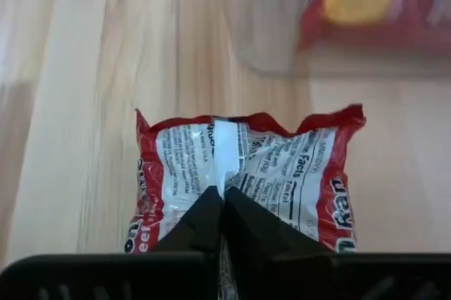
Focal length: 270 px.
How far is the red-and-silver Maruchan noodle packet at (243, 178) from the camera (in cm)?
11.4
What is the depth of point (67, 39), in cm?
20.7
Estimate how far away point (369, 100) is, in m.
0.153
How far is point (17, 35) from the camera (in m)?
0.218
